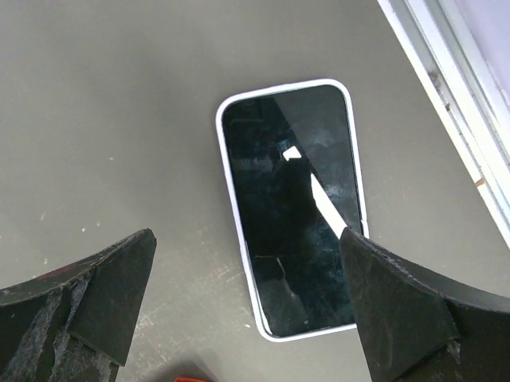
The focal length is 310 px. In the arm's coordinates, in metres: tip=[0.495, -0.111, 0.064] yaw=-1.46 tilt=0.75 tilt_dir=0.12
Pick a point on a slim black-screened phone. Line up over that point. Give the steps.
Slim black-screened phone: pixel (291, 210)
Spot straight below the gripper: (248, 219)
Gap right in the image ≈ 0.026 m
Gap up in the image ≈ 0.006 m
Image right, in the arm's axes = (cos(yaw), sin(yaw)) = (cos(-1.46), sin(-1.46)) = (0.111, -0.994)
Image up, in the arm's axes = (-sin(yaw), cos(yaw)) = (0.994, 0.111)
Move = gap right × image right + gap up × image up = 0.026 × (0.111, -0.994) + 0.006 × (0.994, 0.111) = (0.009, -0.025) m
New position = tip + move = (0.495, -0.111) + (0.009, -0.025) = (0.504, -0.136) m
Distance to move = √(0.009² + (-0.025)²) = 0.027 m
Lined up before the move (within 0.02 m)? 0.027 ≥ 0.02, so no
